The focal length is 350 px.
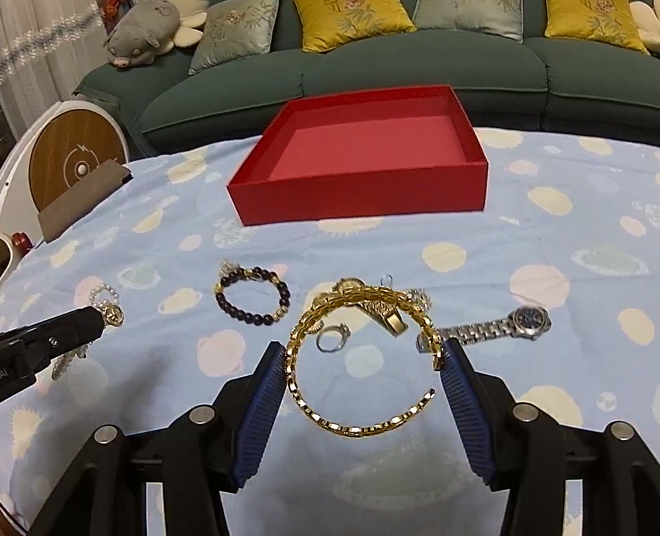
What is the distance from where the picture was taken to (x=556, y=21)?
2.637 ft

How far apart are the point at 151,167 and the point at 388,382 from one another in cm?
56.2

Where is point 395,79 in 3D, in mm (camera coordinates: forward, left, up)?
(830, -169, 511)

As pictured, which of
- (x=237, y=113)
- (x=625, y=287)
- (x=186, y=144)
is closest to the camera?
(x=625, y=287)

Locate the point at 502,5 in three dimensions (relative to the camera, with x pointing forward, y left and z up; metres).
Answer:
(0.847, -0.582, 0.922)

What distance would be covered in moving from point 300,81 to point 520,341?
0.967m

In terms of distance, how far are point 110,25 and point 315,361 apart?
6.424 ft

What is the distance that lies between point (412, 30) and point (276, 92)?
571mm

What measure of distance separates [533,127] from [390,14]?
26.03 inches

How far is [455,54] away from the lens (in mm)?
791

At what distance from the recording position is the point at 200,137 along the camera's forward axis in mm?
1110

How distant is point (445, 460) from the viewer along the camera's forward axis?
0.521 feet

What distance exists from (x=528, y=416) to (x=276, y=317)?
0.208m

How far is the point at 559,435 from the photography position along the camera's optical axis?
0.058 meters

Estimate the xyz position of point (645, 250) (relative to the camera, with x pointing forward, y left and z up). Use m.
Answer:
(0.211, -0.274, 0.013)

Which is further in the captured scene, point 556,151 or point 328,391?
point 556,151

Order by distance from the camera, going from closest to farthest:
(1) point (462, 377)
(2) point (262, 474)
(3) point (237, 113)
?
(1) point (462, 377), (2) point (262, 474), (3) point (237, 113)

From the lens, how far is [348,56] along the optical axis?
91.8 cm

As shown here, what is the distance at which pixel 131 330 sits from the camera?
27.7 centimetres

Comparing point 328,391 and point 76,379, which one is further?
point 76,379

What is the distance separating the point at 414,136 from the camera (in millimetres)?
419

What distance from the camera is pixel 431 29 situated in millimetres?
1015

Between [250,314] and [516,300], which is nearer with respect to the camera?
[516,300]
